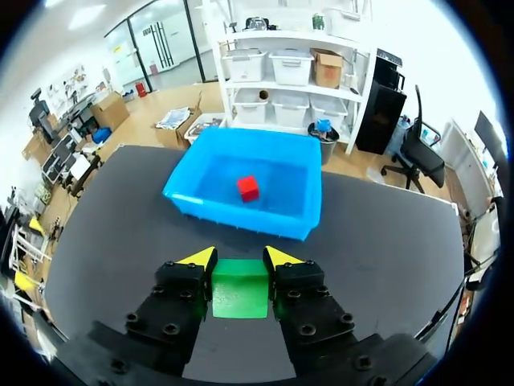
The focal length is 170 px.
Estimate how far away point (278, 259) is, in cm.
9.5
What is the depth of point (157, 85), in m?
3.006
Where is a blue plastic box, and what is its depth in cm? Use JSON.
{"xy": [283, 161], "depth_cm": 33.0}
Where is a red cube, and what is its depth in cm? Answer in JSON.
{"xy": [249, 188], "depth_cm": 27.1}
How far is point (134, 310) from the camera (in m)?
0.180
